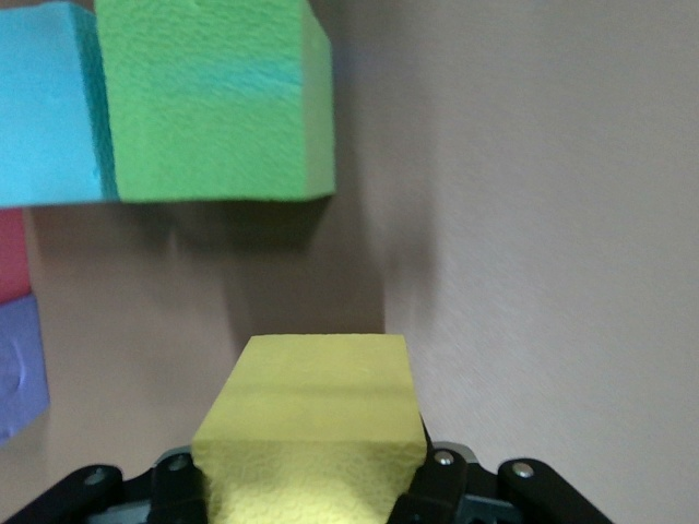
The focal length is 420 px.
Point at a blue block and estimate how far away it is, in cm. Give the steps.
Location: (23, 370)
Edge pixels: (24, 297), (24, 427)
Apparent size = 427 - 297 = 130 px
True size ~ 6.2 cm
Depth = focal length * true size / apparent size = 420 * 6.2 / 130 = 20.0 cm
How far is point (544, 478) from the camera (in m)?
0.10
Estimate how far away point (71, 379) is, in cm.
21.1
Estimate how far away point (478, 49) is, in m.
0.17
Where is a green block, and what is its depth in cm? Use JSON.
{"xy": [220, 84], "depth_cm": 12.1}
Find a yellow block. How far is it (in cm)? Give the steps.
Location: (309, 437)
Edge pixels: (199, 429), (422, 429)
Apparent size = 422 - 199 = 223 px
True size ~ 5.9 cm
Depth = focal length * true size / apparent size = 420 * 5.9 / 223 = 11.1 cm
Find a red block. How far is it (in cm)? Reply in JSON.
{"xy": [15, 286], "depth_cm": 19.0}
